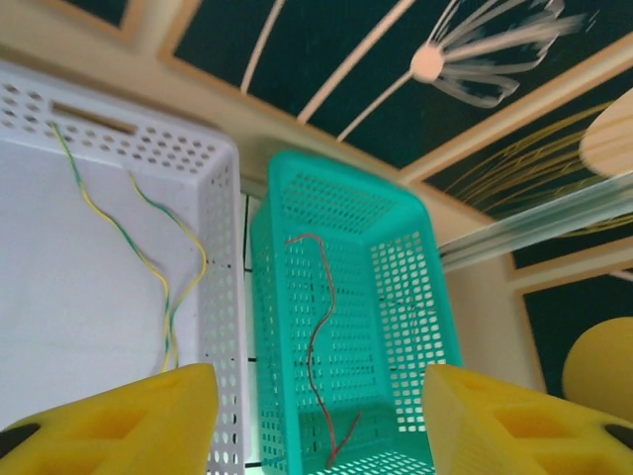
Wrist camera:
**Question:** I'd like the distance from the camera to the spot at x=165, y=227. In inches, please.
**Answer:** Roughly 16.0 inches from the viewpoint.

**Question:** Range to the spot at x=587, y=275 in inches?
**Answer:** Roughly 22.7 inches.

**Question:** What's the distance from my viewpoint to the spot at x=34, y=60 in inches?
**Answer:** 13.8 inches or so.

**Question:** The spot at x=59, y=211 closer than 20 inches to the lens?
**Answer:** yep

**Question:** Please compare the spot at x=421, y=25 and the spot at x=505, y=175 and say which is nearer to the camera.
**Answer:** The spot at x=421, y=25 is the nearer one.

